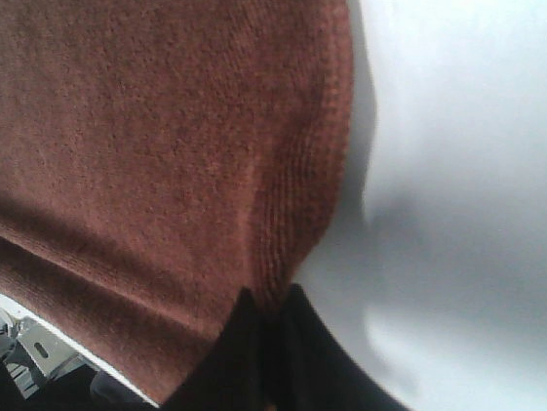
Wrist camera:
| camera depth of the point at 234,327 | 0.095 m |
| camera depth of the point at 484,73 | 0.080 m |
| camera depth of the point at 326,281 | 0.128 m |
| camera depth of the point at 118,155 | 0.153 m |
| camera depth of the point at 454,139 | 0.088 m |
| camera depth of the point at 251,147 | 0.119 m |
